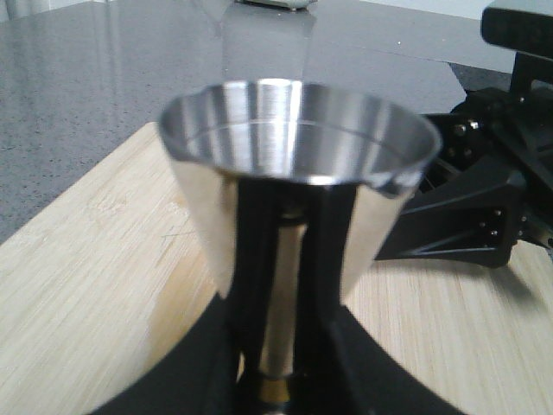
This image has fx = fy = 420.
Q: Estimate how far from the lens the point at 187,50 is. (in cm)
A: 57.3
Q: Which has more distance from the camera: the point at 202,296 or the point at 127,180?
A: point at 127,180
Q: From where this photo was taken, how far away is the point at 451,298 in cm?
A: 20.7
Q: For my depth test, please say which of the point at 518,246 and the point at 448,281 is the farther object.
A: point at 518,246
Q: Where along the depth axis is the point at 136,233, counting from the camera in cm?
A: 21.8
